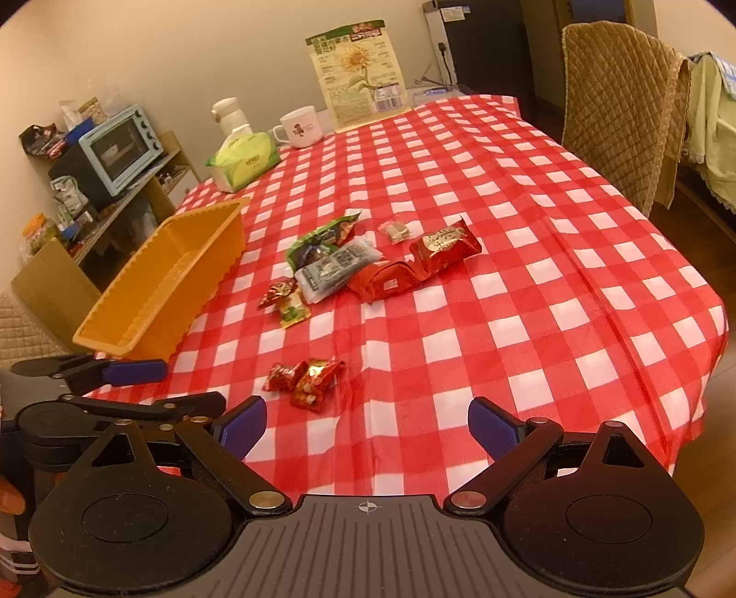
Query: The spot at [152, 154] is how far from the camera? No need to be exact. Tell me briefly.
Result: Looks like 47 inches.
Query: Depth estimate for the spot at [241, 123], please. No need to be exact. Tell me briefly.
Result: 27 inches or so.
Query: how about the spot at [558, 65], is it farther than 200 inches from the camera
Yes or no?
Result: no
